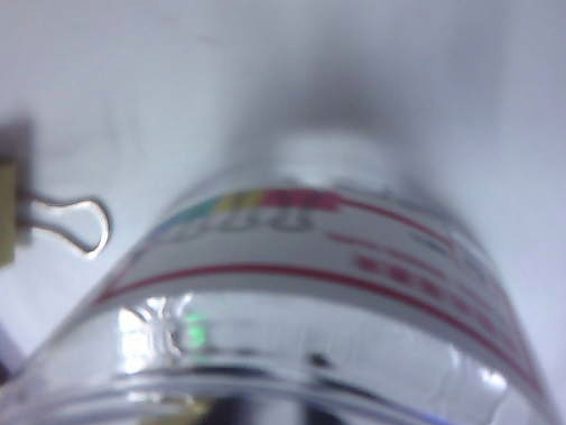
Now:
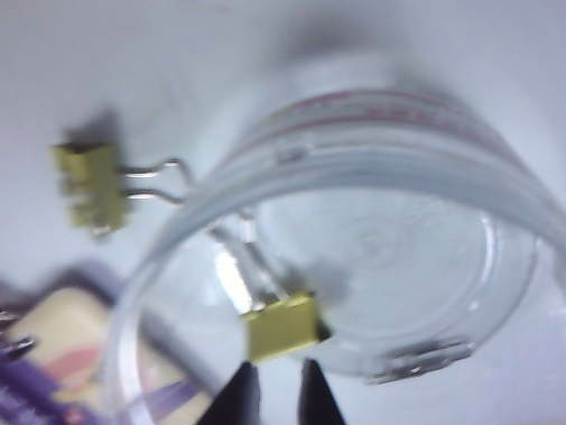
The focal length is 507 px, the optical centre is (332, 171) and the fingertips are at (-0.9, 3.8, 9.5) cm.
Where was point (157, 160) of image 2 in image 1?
[74, 195]
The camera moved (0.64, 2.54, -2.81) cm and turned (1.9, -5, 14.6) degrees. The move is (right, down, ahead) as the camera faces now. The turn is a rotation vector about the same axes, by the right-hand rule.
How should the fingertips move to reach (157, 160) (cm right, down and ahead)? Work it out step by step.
Same point in image 1: (74, 195)
Lens distortion: small
Without the rotation = (74, 195) rotated by (-1.9, 5, -14.6) degrees = (142, 267)
Shift in y = 267 - 160 = 107 px
Pixels from centre = 267 - 171 = 96 px
Depth = (focal length · move down - pixels from centre · move ahead) / shift = (507 · 2.54 - 96 · (-2.81)) / 107 = (1287.78 - (-269.76)) / 107 = 1557.54 / 107 = 14.6 cm
Right of the camera = (x - centre x) · depth / focal length = (157 - 332) · 14.6 / 507 = -5.0 cm
Down from the camera = (y - centre y) · depth / focal length = (160 - 171) · 14.6 / 507 = -0.3 cm
From the fingertips = (right, down, depth) - fingertips = (-5.0, -0.3, 14.6) - (-0.9, 3.8, 9.5) = (-4.1, -4.1, 5.1) cm
Between the fingers? no
